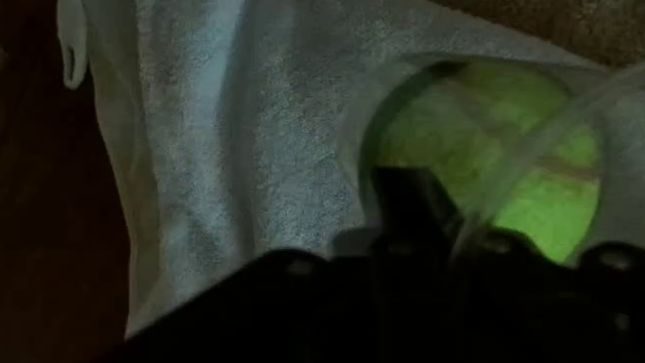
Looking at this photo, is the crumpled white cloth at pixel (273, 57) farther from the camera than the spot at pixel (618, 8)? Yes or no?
Yes.
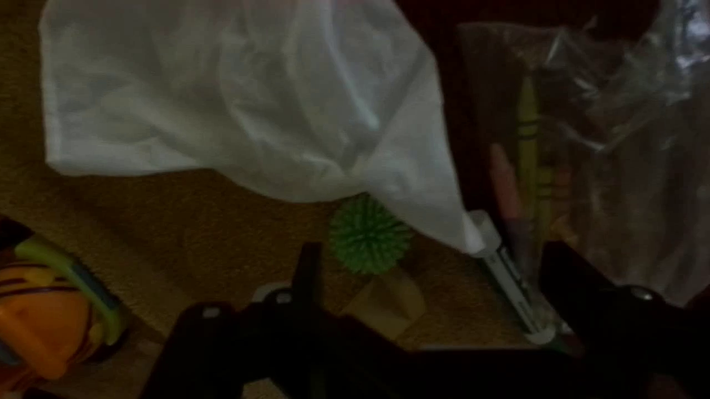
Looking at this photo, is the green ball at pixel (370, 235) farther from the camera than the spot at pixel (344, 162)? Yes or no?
Yes.
